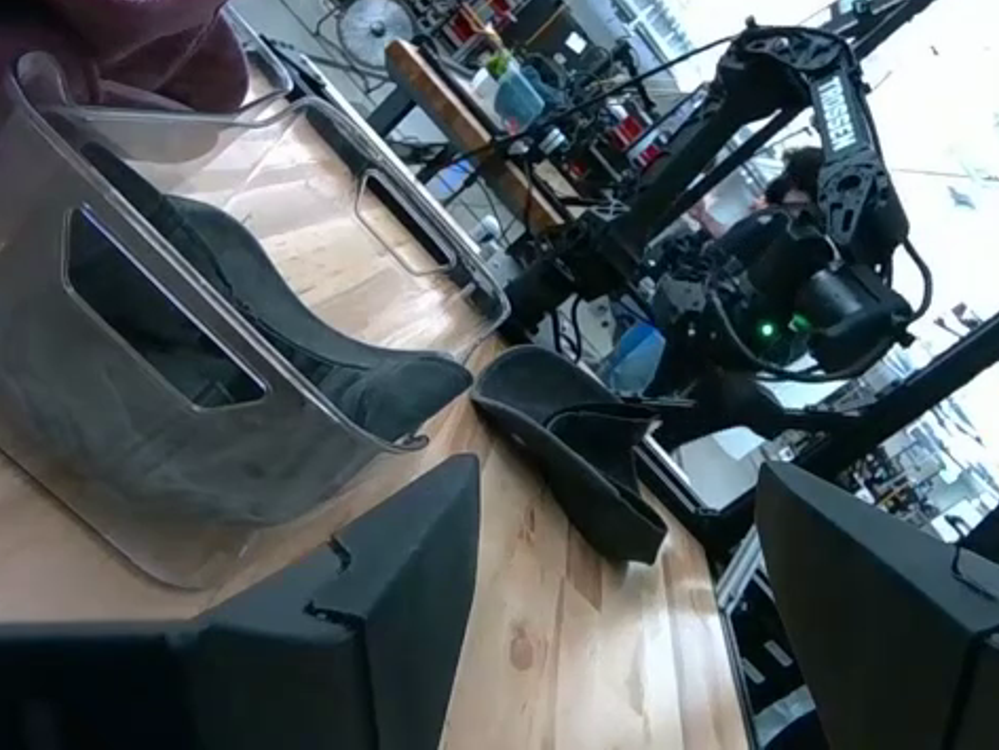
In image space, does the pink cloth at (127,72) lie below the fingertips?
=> No.
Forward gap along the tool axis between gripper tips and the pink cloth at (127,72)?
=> The along-axis distance from the fingertips to the pink cloth works out to 0.200 m.
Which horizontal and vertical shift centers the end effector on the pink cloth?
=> The alignment correction needed for the pink cloth in the end effector's frame is 0.191 m left and 0.077 m up.
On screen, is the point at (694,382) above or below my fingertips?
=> The point at (694,382) appears above the fingertips in the photo.
